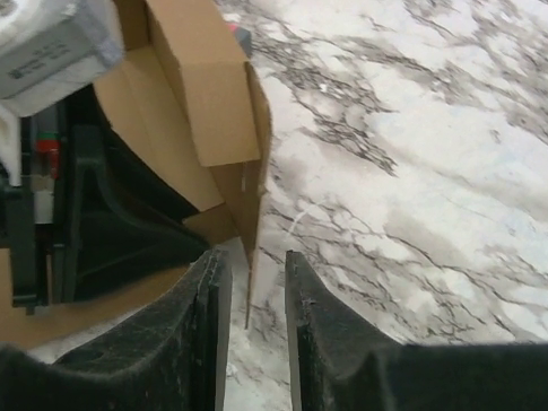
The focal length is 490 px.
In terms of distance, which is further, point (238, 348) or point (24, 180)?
point (238, 348)

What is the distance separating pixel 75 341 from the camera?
0.878 feet

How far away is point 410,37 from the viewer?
15.70 inches

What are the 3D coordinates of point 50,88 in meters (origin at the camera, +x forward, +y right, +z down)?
(0.157, -0.072, -0.038)

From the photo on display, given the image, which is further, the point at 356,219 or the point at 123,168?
the point at 356,219

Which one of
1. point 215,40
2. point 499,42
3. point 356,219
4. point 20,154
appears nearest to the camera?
point 20,154

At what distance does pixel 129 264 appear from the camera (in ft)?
0.85

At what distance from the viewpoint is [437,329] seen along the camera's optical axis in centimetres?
27.0

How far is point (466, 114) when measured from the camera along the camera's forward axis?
1.158ft

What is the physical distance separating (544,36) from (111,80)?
350 mm

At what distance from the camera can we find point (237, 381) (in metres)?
0.26

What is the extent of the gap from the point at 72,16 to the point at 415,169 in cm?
24.3

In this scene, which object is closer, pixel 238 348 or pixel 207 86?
pixel 207 86

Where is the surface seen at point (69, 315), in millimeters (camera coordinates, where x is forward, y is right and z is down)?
(272, -114, 61)

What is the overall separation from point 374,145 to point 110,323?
0.672 feet

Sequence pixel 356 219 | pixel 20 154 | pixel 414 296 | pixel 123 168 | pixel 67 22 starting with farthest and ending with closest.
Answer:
pixel 356 219 → pixel 414 296 → pixel 123 168 → pixel 20 154 → pixel 67 22

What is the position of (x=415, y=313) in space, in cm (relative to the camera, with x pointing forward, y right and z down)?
(27.5, 7.9, 6.0)

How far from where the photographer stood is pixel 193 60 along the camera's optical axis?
0.616 feet

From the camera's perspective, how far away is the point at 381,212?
12.22 inches

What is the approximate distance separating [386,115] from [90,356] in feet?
1.03

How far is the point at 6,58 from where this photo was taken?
14.3 cm

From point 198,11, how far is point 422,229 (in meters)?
0.18

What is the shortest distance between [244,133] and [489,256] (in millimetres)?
181
